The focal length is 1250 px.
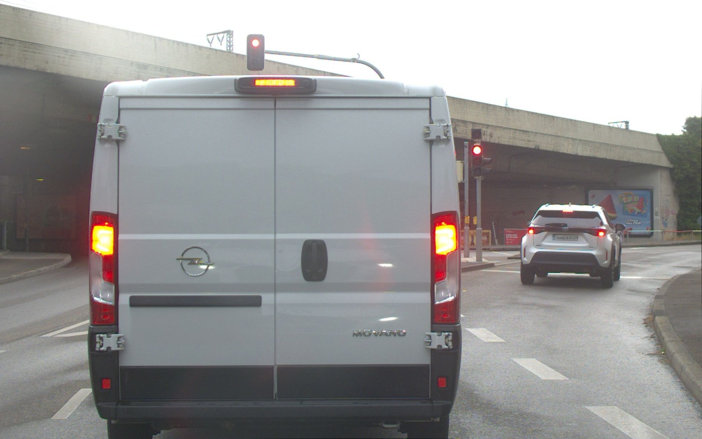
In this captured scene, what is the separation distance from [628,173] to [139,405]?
222 feet

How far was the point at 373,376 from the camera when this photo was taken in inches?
260

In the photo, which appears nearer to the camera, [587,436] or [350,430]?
[350,430]

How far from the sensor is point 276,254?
6662 mm

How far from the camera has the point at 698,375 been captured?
35.8ft

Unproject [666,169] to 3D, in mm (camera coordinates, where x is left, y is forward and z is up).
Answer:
(-18213, 71762, 2574)

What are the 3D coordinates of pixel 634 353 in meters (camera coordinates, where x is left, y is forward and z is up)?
(-3.07, 13.42, -1.47)

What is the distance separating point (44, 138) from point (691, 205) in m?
40.2

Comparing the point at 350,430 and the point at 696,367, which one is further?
the point at 696,367

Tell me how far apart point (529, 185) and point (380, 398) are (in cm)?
6634

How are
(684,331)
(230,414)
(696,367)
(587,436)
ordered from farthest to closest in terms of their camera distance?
(684,331)
(696,367)
(587,436)
(230,414)

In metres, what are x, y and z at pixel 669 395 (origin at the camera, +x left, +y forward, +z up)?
(-2.64, 10.34, -1.48)

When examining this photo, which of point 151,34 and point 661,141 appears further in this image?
point 661,141

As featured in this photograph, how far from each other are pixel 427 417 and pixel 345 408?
17.2 inches

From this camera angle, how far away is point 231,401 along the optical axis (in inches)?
262

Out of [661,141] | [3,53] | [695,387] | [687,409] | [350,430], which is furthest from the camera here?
[661,141]

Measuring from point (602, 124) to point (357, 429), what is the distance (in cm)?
5949

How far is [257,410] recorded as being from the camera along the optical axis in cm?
667

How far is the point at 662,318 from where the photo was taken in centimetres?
1706

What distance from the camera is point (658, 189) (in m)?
71.7

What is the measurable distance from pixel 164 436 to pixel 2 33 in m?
30.6

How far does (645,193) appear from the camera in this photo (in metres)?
71.7

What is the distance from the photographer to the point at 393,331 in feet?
21.9
